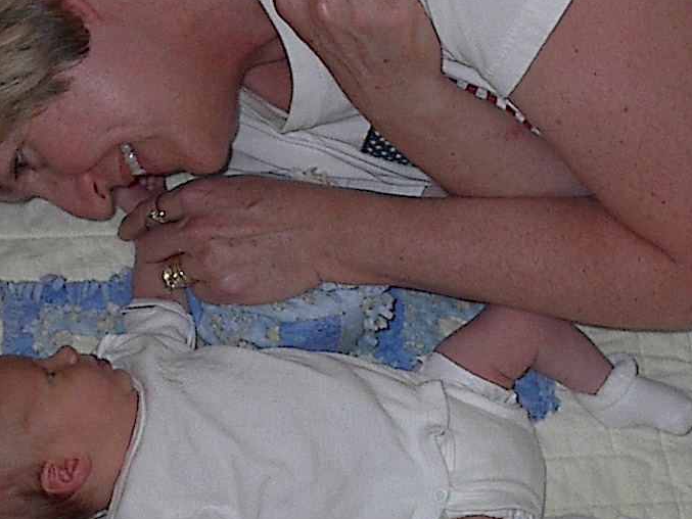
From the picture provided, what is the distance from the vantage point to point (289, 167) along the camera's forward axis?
1.29 m

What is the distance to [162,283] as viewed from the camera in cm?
128

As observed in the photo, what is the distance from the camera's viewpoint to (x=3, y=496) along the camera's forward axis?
1.13 meters

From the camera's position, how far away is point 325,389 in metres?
1.19

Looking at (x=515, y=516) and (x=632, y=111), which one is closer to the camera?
(x=632, y=111)

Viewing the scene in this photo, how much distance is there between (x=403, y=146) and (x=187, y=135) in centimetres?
18

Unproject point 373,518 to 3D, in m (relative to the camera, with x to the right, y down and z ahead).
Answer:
(0.02, 0.21, 1.16)

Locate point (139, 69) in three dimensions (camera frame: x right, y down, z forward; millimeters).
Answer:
(-145, -133, 1024)

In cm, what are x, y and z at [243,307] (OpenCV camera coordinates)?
(-9, 4, 127)

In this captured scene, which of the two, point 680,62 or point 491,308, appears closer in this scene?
point 680,62

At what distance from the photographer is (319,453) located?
3.82 feet

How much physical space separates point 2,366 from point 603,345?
540mm

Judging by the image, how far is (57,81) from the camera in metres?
1.01

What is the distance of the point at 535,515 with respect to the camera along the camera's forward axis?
1.20 m

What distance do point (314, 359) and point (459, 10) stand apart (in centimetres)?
37

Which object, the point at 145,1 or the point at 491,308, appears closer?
the point at 145,1

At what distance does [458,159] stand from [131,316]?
328 mm

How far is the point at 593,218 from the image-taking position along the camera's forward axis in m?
1.10

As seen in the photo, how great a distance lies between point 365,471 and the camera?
1.17 metres

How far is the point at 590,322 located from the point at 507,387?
0.43ft

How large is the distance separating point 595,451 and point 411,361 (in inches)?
7.1
